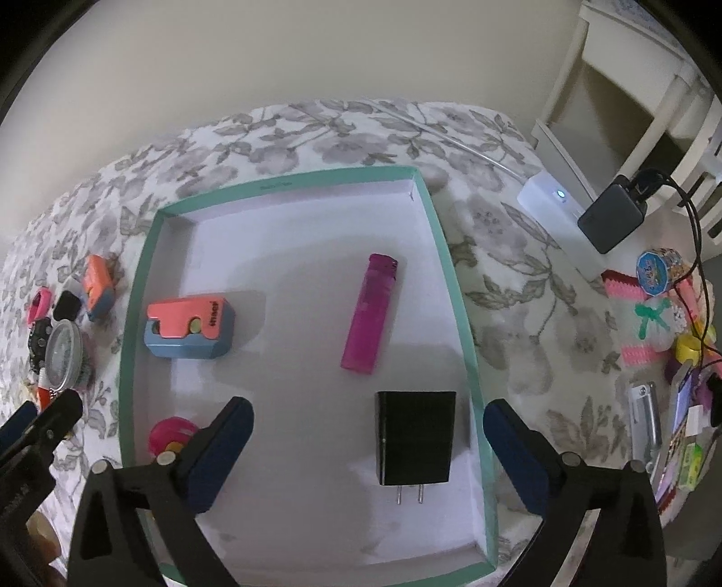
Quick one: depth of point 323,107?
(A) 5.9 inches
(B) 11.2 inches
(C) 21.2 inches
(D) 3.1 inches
B
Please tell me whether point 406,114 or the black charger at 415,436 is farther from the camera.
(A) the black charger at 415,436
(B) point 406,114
B
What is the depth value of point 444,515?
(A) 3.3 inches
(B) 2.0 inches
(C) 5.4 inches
C
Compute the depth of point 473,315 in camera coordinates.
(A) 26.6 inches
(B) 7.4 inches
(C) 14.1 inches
B
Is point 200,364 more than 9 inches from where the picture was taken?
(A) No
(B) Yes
A
